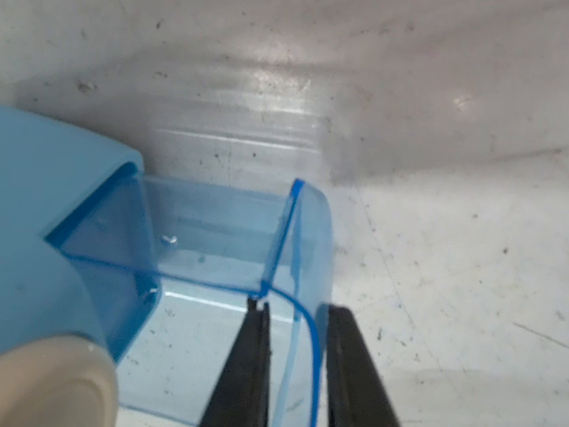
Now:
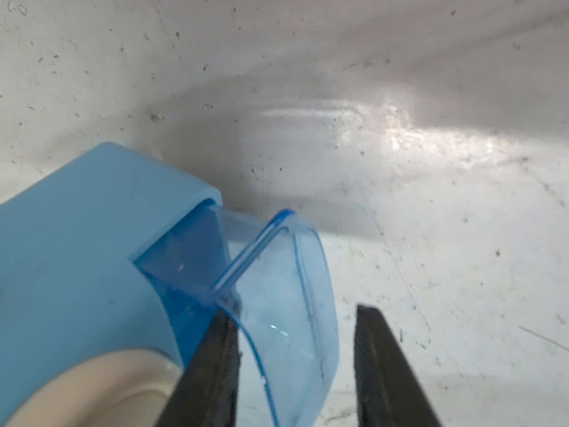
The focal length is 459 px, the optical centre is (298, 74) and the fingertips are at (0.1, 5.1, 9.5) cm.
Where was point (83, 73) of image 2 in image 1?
out of view
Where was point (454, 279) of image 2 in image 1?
[450, 277]
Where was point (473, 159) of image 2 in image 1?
[496, 149]
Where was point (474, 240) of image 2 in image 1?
[480, 237]
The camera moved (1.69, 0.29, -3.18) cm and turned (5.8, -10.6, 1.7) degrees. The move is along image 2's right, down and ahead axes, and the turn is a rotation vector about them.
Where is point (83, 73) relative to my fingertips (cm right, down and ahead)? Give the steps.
Match in image 1: out of view, so can't triangulate
Estimated depth: about 16.3 cm
Right of the camera = (x - centre x) * depth / focal length = (83 - 298) * 16.3 / 459 = -7.6 cm
Down from the camera = (y - centre y) * depth / focal length = (73 - 74) * 16.3 / 459 = 0.0 cm
Offset = (right, down, depth) - fingertips = (-7.6, 0.0, 16.3) - (0.1, 5.1, 9.5) = (-7.7, -5.1, 6.8) cm
Would closing now pinch that exact spot? no
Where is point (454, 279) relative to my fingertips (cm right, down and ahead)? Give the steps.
Match in image 1: (450, 277)
Lens distortion: small
Without the rotation = (450, 277) rotated by (-5.8, 10.6, -1.7) degrees = (571, 350)
Shift in x = 571 - 454 = 117 px
Pixels from centre = 571 - 298 = 273 px
Depth = (focal length * move right - pixels from centre * move ahead) / shift = (459 * 1.69 - 273 * (-3.18)) / 117 = (775.71 - (-868.14)) / 117 = 1643.85 / 117 = 14.0 cm
Right of the camera: about 4.8 cm
Down from the camera: about 5.9 cm
Offset = (right, down, depth) - fingertips = (4.8, 5.9, 14.0) - (0.1, 5.1, 9.5) = (4.7, 0.8, 4.5) cm
Would closing now pinch that exact spot? no
